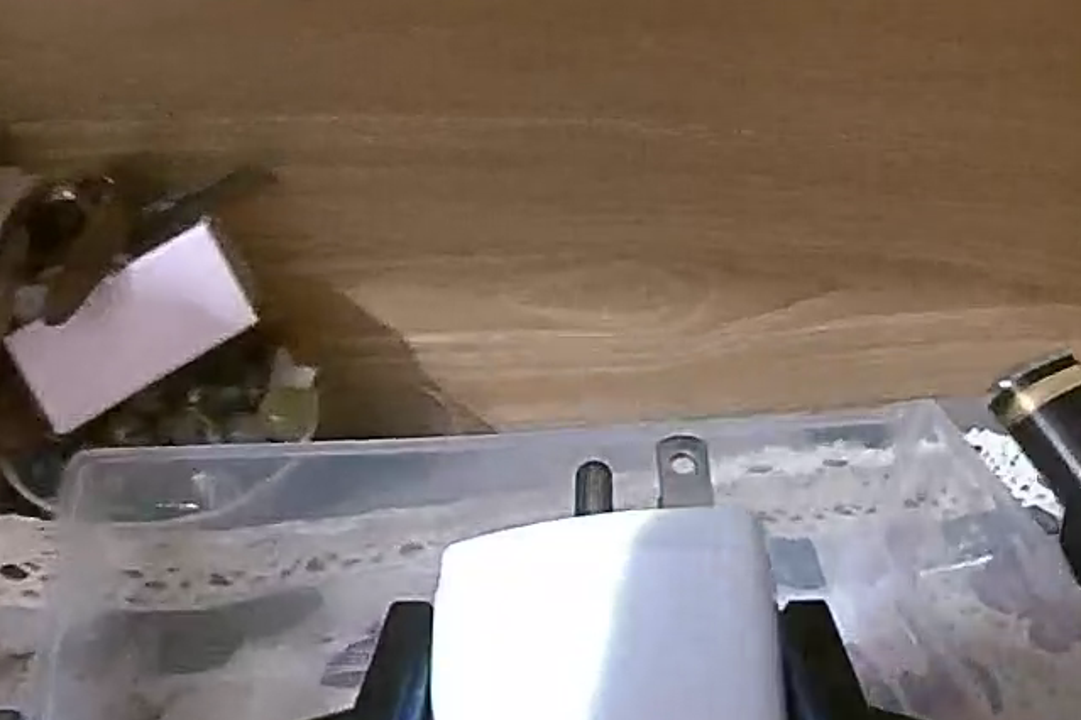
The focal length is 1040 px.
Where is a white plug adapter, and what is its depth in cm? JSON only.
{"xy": [606, 675], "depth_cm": 9.7}
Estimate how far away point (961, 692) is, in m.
0.32
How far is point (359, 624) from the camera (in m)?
0.31
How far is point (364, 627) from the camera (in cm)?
30.4
